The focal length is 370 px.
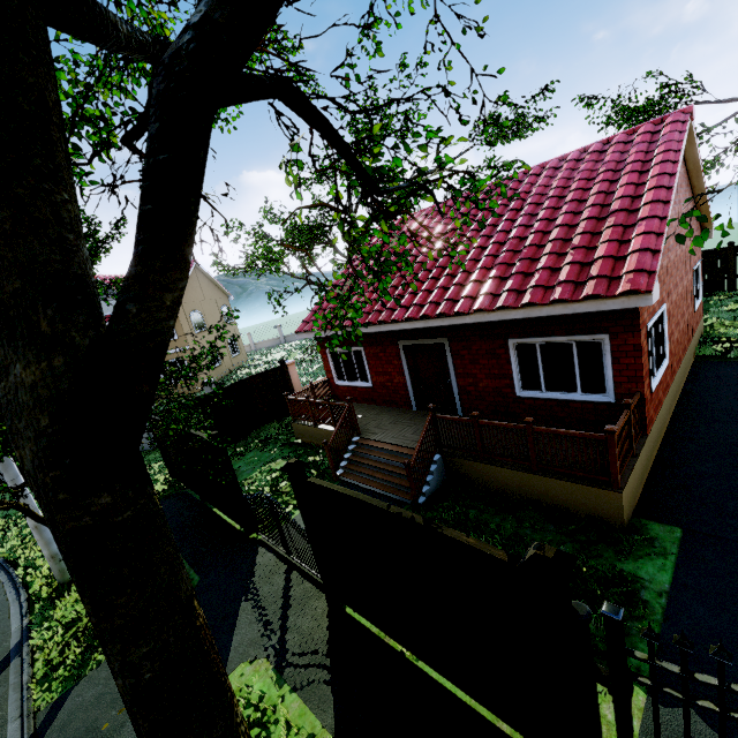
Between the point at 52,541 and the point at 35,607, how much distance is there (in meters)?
1.43

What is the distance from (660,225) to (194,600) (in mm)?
8726

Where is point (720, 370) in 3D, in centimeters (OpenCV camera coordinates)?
(1021, 5, 1073)

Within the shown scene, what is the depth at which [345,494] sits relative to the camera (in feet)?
15.8

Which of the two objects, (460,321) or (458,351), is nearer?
(460,321)

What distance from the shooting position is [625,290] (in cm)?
606

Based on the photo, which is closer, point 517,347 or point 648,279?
point 648,279

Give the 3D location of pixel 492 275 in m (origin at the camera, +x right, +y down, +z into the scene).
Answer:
(2.86, -2.17, 8.51)

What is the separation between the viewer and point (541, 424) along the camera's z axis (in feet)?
28.4

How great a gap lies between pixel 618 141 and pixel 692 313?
236 inches

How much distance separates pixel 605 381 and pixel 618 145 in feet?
20.7

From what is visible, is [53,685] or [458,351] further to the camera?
[458,351]

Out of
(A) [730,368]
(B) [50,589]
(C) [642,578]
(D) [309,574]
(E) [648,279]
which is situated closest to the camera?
(C) [642,578]

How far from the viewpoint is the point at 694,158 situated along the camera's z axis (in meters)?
9.99

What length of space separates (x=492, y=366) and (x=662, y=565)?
16.0 ft

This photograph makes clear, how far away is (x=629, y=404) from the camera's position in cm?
646

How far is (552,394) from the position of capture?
8227mm

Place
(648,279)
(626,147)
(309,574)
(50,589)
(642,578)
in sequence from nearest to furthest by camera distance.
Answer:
(642,578), (648,279), (309,574), (50,589), (626,147)

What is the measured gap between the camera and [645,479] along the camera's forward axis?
708 cm

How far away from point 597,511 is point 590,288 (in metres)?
3.85

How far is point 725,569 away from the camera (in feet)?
16.7

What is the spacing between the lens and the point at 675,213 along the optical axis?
30.1ft

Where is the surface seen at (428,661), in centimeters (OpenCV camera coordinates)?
(77, 380, 480)
